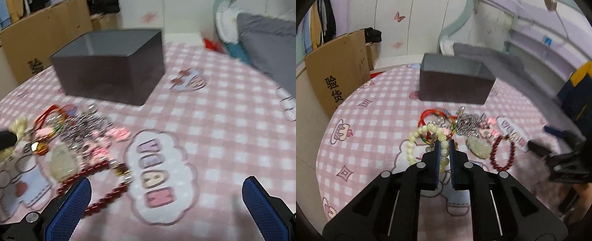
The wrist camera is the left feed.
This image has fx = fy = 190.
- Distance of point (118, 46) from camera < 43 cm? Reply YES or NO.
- YES
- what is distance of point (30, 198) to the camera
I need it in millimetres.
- 153 mm
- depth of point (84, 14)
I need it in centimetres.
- 88.3 cm
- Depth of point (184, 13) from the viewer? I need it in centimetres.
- 120.5 cm
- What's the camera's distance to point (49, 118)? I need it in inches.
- 9.6 in
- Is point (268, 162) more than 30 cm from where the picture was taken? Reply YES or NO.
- NO
